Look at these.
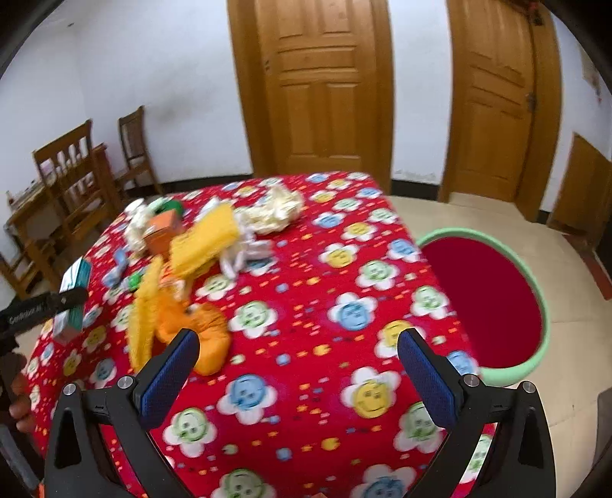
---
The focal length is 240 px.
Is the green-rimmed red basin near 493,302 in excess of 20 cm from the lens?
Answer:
yes
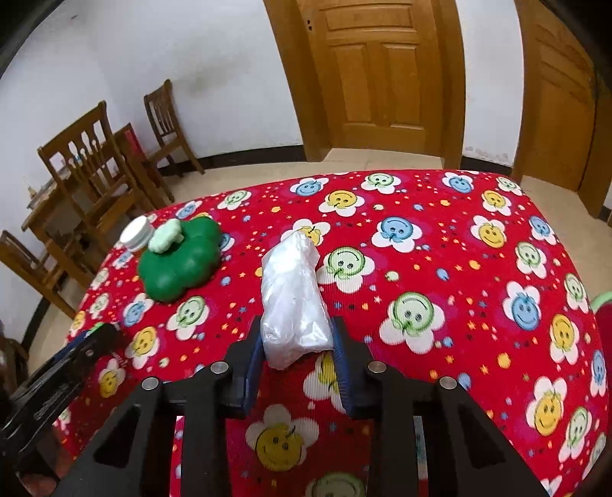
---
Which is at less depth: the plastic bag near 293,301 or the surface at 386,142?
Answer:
the plastic bag near 293,301
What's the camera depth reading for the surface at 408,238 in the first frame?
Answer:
around 26.3 cm
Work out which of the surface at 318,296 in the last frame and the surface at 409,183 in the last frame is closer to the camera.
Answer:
the surface at 318,296 in the last frame
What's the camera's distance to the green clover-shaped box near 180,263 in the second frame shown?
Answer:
around 17.7 cm
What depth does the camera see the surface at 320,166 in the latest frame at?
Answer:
around 141.1 cm
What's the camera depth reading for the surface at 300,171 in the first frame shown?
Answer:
around 174.5 cm
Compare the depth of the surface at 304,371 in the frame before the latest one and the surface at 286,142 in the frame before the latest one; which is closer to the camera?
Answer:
the surface at 304,371 in the frame before the latest one
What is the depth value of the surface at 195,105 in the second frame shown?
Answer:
around 134.9 cm
